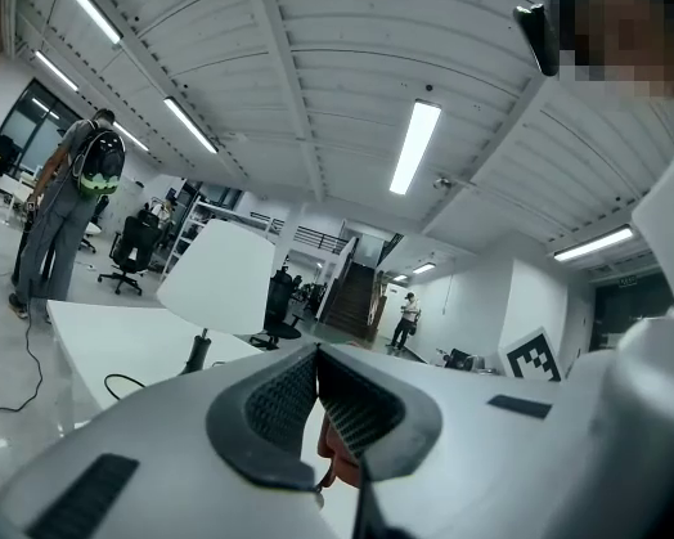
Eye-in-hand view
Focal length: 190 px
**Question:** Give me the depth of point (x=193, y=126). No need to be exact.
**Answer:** Looks like 185 cm.

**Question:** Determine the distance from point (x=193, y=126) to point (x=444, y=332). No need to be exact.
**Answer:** approx 566 cm

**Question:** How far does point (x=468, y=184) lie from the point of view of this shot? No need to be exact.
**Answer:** It's 186 cm away.

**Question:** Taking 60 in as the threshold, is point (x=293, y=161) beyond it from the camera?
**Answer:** yes

